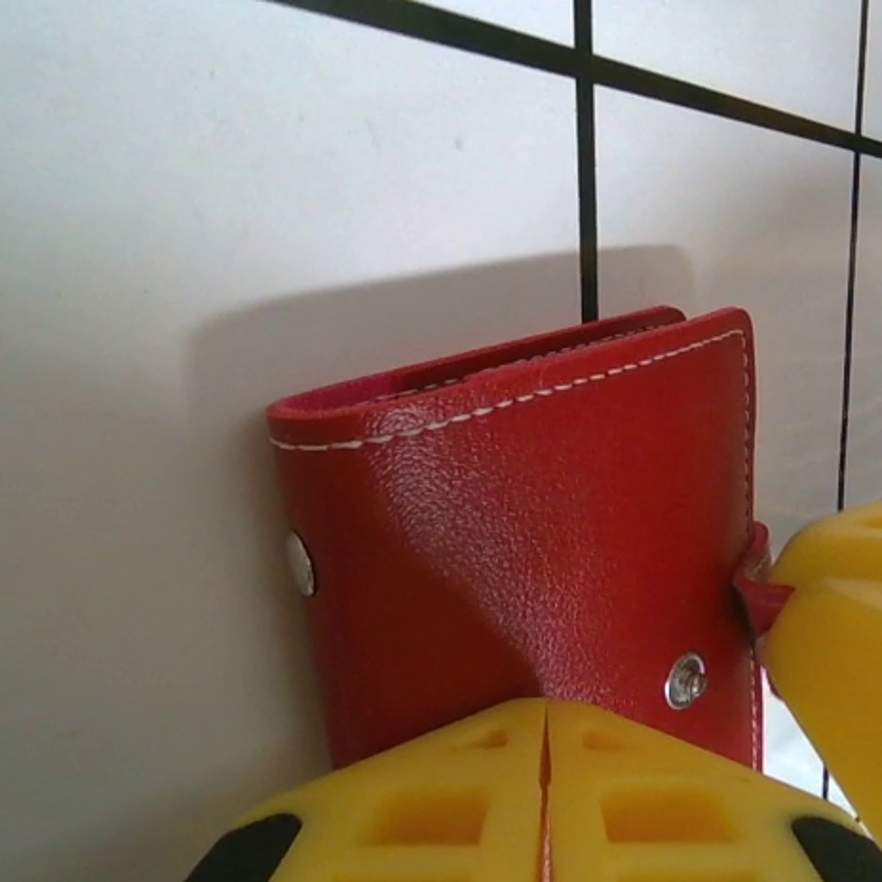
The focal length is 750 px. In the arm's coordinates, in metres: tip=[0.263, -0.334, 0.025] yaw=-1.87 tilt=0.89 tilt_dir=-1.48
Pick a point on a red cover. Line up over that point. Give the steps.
Red cover: pixel (521, 514)
Where the gripper would land: (457, 693)
Error right in the picture ≈ -0.005 m, after correcting for the viewing angle (in raw pixels, the point is right of the landing spot)
Error up in the picture ≈ 0.029 m
Picture right, in the arm's axes = (cos(yaw), sin(yaw)) = (cos(-1.87), sin(-1.87)) = (-0.295, -0.956)
Picture up, in the arm's axes = (-sin(yaw), cos(yaw)) = (0.956, -0.295)
Move = error right × picture right + error up × picture up = -0.005 × (-0.295, -0.956) + 0.029 × (0.956, -0.295) = (0.029, -0.004) m
New position = tip + move = (0.263, -0.334) + (0.029, -0.004) = (0.292, -0.338) m
Length of the move = √(0.029² + (-0.004)²) = 0.029 m
Lined up to begin with (within 0.02 m)? 0.029 ≥ 0.02, so no
